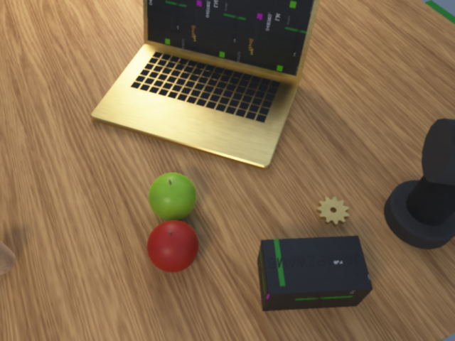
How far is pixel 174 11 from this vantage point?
75.3 centimetres

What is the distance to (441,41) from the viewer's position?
85.4 centimetres

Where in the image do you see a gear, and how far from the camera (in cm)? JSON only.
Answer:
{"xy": [330, 215], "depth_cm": 58.8}

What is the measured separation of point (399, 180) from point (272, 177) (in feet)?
0.68

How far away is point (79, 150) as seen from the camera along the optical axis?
66.2 centimetres

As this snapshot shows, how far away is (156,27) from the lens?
78.3 cm

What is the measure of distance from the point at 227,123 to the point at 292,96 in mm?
141

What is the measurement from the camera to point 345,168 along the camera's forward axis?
0.65 metres

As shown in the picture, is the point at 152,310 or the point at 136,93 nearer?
the point at 152,310

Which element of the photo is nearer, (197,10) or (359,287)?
(359,287)

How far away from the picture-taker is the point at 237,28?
733 mm

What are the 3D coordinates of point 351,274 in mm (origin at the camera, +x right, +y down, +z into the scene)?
(149, 125, 471)

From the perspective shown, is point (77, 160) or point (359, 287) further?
point (77, 160)

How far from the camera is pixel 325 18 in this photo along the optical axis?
89.8 centimetres

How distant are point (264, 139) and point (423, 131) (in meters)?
0.29

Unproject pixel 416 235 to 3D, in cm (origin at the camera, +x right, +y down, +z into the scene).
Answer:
(26.4, 9.1, 54.4)

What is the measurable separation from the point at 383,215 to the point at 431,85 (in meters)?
0.34

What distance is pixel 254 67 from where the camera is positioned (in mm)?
766
